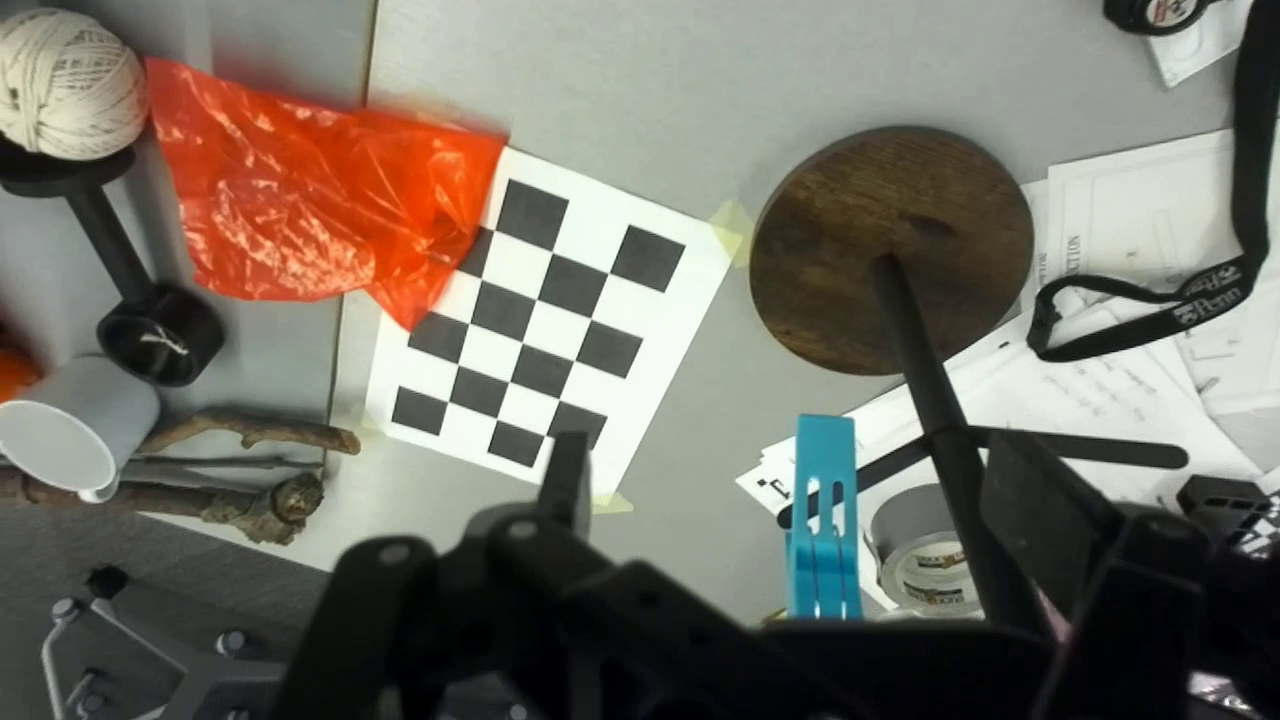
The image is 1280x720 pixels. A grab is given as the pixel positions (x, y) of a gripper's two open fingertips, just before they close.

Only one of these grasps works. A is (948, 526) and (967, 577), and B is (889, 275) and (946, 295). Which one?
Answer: A

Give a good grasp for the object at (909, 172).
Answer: [[934, 562], [1042, 544]]

